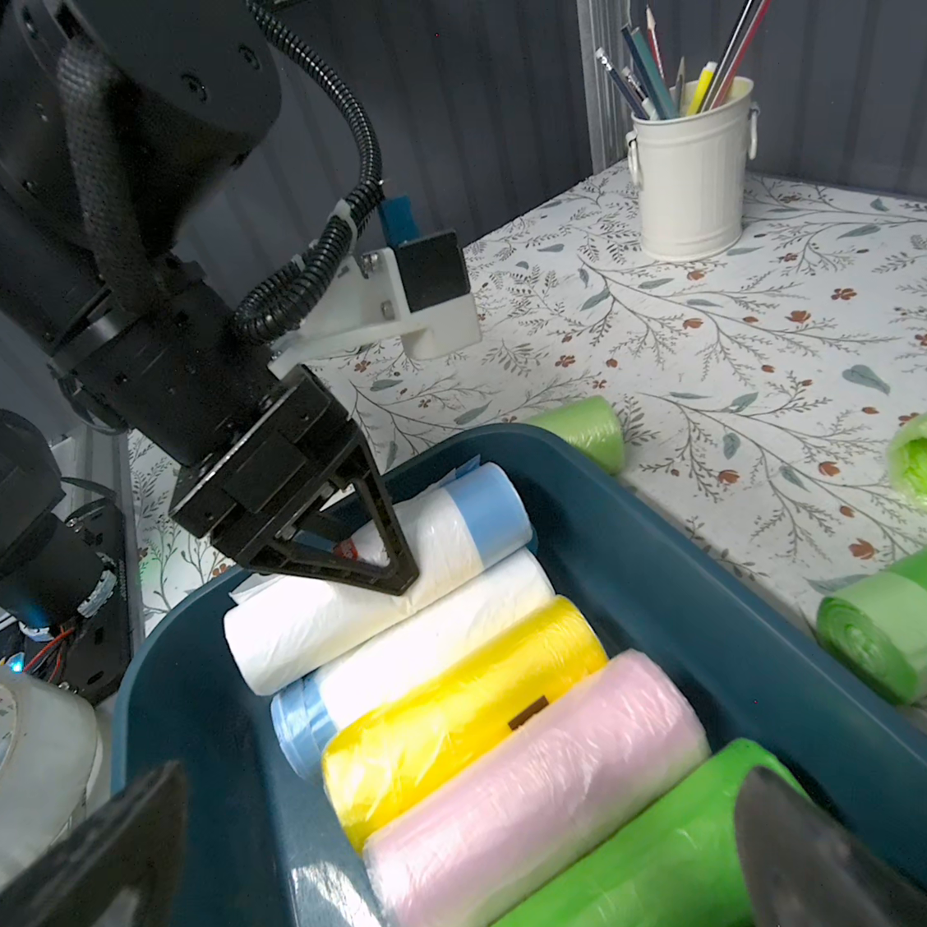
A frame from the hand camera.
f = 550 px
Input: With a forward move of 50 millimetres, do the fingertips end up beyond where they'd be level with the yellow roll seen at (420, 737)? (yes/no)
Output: no
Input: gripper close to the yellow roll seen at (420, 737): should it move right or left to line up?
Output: left
